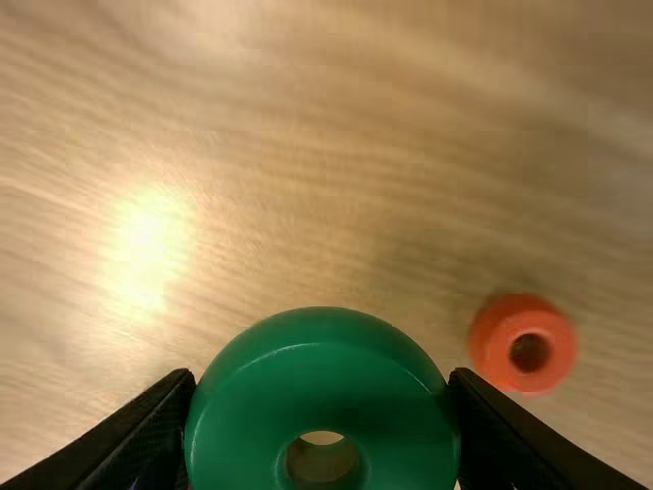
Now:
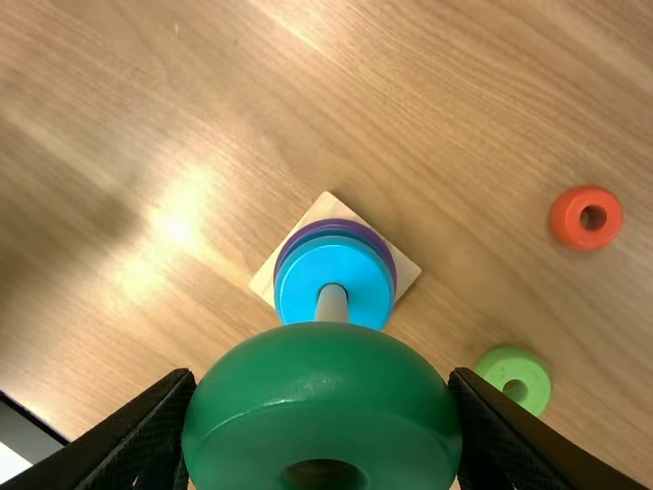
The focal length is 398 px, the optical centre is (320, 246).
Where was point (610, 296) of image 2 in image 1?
[590, 428]
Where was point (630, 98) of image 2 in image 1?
[542, 141]
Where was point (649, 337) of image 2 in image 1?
out of view
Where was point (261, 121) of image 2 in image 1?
[15, 323]
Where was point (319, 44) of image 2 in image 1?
[54, 192]
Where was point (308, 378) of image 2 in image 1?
moved
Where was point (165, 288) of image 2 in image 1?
out of view
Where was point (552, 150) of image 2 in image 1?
[447, 249]
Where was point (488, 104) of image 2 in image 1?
[329, 209]
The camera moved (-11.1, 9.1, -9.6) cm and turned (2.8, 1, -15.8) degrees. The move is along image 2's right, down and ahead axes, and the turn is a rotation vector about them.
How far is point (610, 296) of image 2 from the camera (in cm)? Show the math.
Match in image 1: (590, 428)
Lens distortion: small
With the camera's turn undone = (590, 428) rotated by (-2.8, -1, 15.8) degrees = (524, 517)
Shift in y = 517 - 296 = 221 px
Pixels from centre = 517 - 246 = 271 px
Depth = (focal length × move down - pixels from centre × move ahead) / shift = (398 × 9.1 - 271 × (-9.6)) / 221 = (3621.8 - (-2601.6)) / 221 = 6223.4 / 221 = 28.2 cm
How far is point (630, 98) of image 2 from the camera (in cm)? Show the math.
Match in image 1: (542, 141)
Lens distortion: small
With the camera's turn undone = (542, 141) rotated by (-2.8, -1, 15.8) degrees = (549, 224)
Shift in y = 224 - 98 = 126 px
Pixels from centre = 224 - 246 = -22 px
Depth = (focal length × move down - pixels from centre × move ahead) / shift = (398 × 9.1 - (-22) × (-9.6)) / 126 = (3621.8 - 211.2) / 126 = 3410.6 / 126 = 27.1 cm
